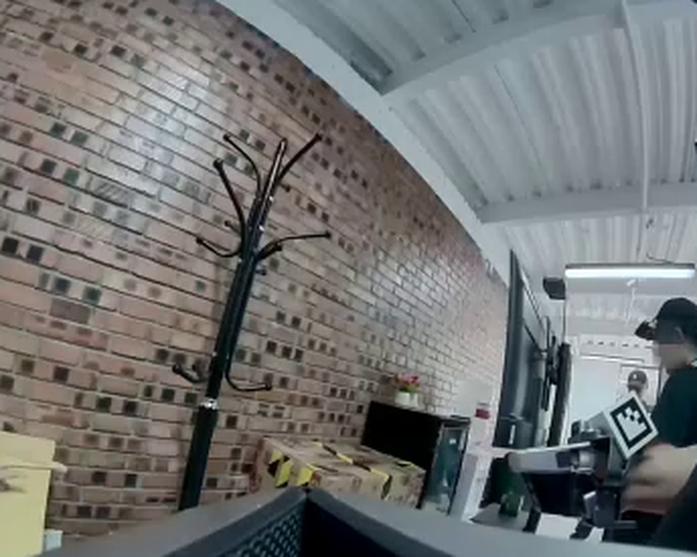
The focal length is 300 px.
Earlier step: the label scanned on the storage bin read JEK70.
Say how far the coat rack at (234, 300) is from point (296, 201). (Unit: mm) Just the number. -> 662
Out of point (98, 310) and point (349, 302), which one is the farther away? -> point (349, 302)
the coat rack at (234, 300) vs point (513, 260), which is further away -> point (513, 260)
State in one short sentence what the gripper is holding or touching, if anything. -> The camera's own gripper can't be clearly made out, and nothing is seen being held by it.
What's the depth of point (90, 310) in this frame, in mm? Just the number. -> 682
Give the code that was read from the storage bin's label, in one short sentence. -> The storage bin's label read JEK70.
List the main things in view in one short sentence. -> There is a black coat rack, a brick wall, cardboard boxes, a black cabinet with a small potted plant on top, a ceiling light, and people in dark caps.
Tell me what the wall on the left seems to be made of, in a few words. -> Bricks with mortar.
